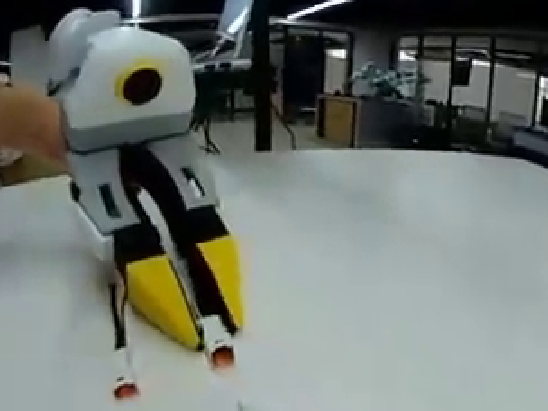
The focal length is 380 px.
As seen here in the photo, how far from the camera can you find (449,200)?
429 millimetres

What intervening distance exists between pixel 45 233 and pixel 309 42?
19.911ft

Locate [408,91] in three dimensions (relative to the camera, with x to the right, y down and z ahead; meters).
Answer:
(1.987, -1.779, 5.310)

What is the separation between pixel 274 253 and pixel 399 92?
222.28 inches

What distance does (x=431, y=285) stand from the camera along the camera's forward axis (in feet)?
0.767

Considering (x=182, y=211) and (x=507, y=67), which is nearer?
(x=182, y=211)

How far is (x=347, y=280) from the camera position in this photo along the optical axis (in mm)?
239

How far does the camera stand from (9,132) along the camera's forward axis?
23.7 cm

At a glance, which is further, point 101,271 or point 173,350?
point 101,271

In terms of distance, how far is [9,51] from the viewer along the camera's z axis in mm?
4654

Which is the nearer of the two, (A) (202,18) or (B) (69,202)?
(B) (69,202)

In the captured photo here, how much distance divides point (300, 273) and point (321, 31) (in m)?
6.499

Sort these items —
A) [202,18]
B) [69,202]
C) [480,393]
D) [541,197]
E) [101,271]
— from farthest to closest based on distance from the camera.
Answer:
[202,18], [541,197], [69,202], [101,271], [480,393]

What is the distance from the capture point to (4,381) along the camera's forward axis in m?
0.134

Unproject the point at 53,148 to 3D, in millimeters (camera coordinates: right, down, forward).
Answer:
(-154, -47, 237)

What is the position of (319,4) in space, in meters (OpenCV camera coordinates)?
(0.774, -3.413, 5.735)

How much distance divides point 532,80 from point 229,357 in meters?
5.956

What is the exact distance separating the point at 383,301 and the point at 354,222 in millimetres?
135

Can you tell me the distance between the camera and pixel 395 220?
1.156 feet

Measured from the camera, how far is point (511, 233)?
1.115 ft

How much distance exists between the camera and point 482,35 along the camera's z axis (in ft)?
16.119

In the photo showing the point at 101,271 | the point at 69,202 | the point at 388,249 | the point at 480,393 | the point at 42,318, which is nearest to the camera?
the point at 480,393

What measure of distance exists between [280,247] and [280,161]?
0.321 m
